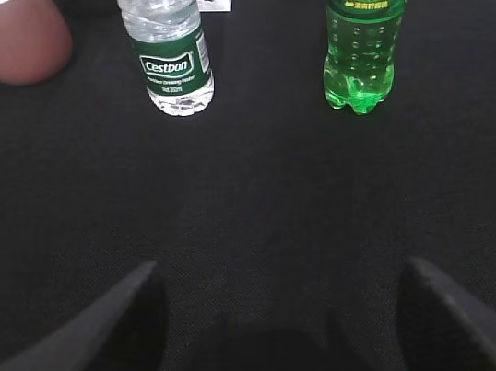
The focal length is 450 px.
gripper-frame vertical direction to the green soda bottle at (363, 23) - up
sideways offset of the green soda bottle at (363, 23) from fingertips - right: 6.1 centimetres
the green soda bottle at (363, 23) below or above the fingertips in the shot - above
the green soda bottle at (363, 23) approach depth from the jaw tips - 24.5 centimetres
